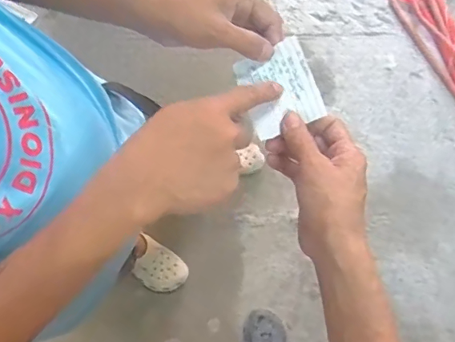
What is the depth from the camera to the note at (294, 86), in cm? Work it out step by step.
Opposite edges: (279, 42), (312, 121)
Real span across the line of sight ≈ 8.2 cm
Apparent span = √((312 − 279)² + (121 − 42)²) = 86 px
Focal length ≈ 460 px
Distance from the camera = focal length × real span ÷ apparent span = 460 × 8.2 ÷ 86 = 43.9 cm
